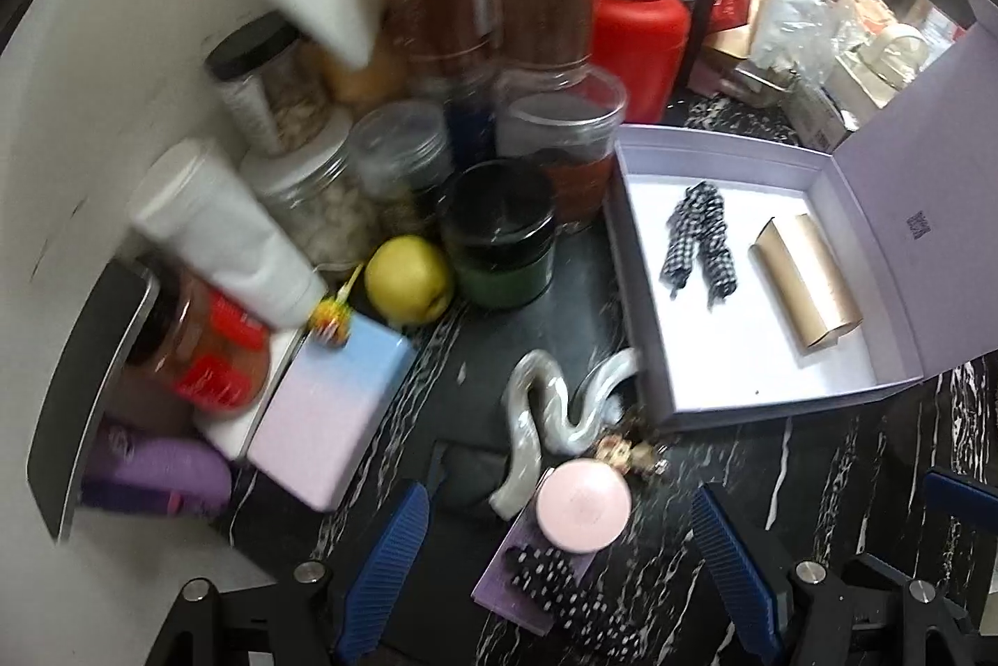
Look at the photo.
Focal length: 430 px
If this photo were flipped upside down, would the red canister at <638, 45> appear below the pearly wavy clip at <519, 415>? Yes
If the picture were mirrored horizontally, on which side of the red canister at <638, 45> would the yellow-green apple at <407, 279> show up, left or right? Right
